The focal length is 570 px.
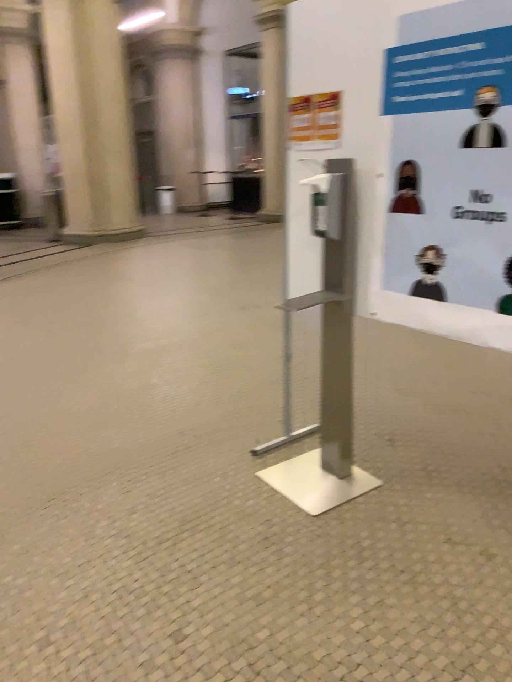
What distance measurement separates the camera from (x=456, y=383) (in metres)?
3.50

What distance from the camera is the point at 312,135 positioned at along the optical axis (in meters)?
2.26

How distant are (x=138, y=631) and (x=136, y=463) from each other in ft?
3.38

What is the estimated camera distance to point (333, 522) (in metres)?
2.19

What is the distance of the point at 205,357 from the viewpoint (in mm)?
4035

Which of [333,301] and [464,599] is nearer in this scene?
[464,599]

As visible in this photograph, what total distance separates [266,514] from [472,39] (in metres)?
1.81

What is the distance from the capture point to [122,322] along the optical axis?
492 cm

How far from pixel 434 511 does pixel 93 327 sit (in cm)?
339

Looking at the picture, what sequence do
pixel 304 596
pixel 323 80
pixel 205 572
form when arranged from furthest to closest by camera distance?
pixel 323 80, pixel 205 572, pixel 304 596

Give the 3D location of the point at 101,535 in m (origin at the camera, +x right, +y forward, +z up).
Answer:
(-0.58, 2.15, -0.77)

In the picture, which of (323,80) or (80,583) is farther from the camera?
(323,80)

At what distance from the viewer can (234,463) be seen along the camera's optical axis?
2643 millimetres

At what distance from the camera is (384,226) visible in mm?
2090

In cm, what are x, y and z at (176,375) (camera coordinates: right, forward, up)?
(-52, 371, -28)

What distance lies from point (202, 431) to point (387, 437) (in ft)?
3.10

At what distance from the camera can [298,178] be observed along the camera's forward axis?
7.81ft

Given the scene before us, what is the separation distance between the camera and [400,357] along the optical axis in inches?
156

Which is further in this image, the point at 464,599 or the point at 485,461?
the point at 485,461

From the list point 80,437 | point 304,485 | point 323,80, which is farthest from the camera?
point 80,437

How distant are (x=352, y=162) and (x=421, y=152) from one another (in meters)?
0.29

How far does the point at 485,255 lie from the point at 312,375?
1998 mm

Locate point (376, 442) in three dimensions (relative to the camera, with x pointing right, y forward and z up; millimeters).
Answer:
(596, 2787, -536)
